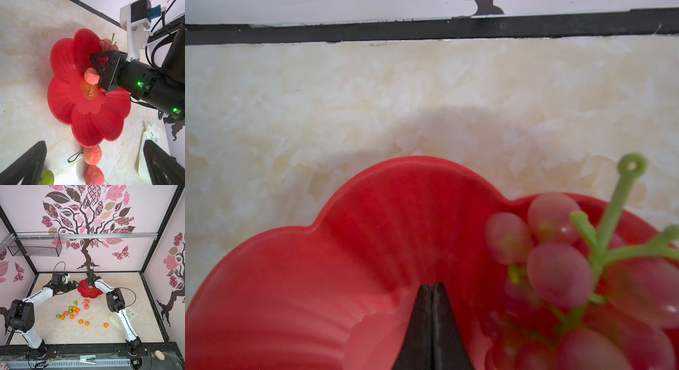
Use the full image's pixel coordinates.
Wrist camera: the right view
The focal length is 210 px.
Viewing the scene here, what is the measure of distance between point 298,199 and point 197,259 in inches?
3.40

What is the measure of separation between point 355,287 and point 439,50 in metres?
0.17

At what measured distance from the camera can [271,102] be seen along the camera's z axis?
174 mm

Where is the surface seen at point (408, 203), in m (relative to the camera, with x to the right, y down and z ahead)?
(-0.012, 0.008, 0.102)

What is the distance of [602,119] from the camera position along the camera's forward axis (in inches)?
5.35

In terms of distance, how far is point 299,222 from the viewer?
0.15m

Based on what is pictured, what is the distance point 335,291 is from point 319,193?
6.7cm

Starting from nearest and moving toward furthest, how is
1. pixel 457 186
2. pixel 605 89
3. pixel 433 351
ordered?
pixel 433 351
pixel 457 186
pixel 605 89

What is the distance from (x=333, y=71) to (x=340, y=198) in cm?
13.0

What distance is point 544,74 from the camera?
0.15 m

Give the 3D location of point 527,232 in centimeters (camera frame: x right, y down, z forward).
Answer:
(3.6, 1.7, 7.9)

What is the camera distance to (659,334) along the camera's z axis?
0.06 meters

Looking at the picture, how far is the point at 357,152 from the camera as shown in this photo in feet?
0.51

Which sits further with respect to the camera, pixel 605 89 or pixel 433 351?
pixel 605 89

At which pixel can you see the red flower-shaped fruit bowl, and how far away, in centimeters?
(288, 272), 10.4 centimeters

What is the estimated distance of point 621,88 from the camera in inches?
5.43

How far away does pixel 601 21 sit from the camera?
0.543 ft

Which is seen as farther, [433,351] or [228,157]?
[228,157]
